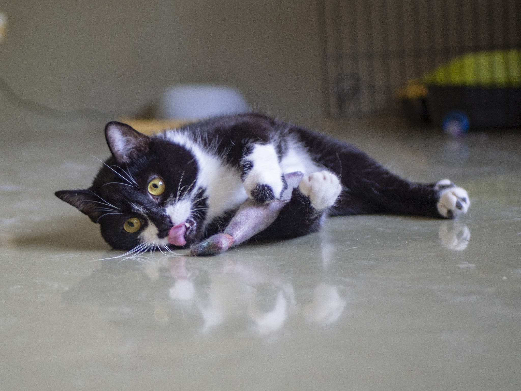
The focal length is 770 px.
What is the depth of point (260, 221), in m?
0.83
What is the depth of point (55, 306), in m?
0.69
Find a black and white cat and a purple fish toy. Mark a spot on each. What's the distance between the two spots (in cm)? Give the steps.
Black and white cat: at (234, 173), depth ≈ 89.3 cm
Purple fish toy: at (247, 221), depth ≈ 82.3 cm
Difference in the image plane ≈ 5.6 cm
Depth difference = 89.3 − 82.3 = 7.0 cm
Total distance = √(difference in the image plane² + depth difference²) = √(5.6² + 7.0²) = 9.0 cm
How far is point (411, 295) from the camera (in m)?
0.67
